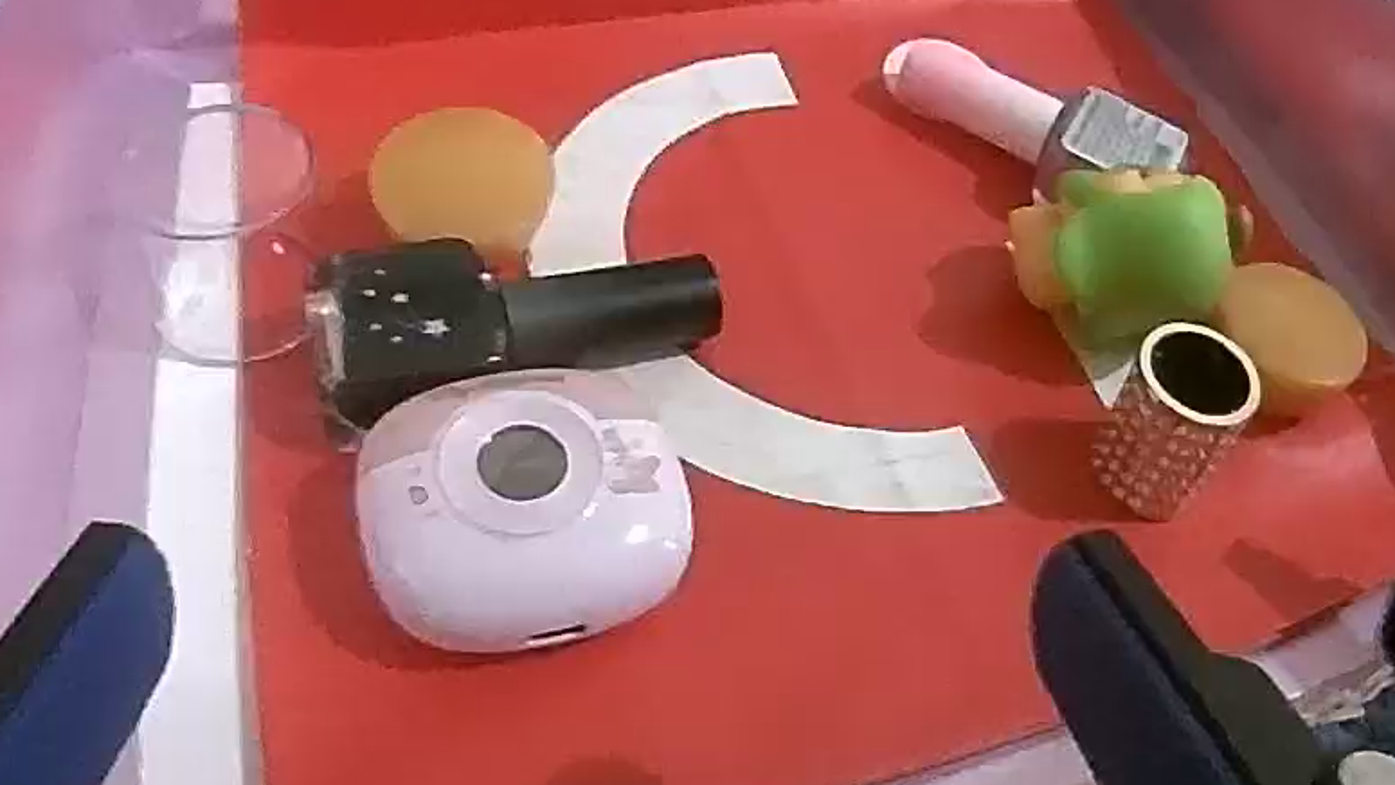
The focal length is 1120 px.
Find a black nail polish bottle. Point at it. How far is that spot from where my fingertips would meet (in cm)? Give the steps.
Where the fingertips would meet: pixel (592, 523), depth ~ 13.1 cm
Black nail polish bottle: pixel (508, 323), depth ~ 19.5 cm
Ahead = object depth - fingertip depth = 19.5 - 13.1 = 6.4 cm
Right of the fingertips ~ -1.5 cm
Down from the fingertips ~ -1.9 cm
Straight-line distance = sqrt(ahead**2 + right**2 + down**2) = sqrt(6.4**2 + (-1.5)**2 + (-1.9)**2) = 6.8 cm
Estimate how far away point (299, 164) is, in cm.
24.5
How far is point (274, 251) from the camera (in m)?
0.227
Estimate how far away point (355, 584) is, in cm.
17.3
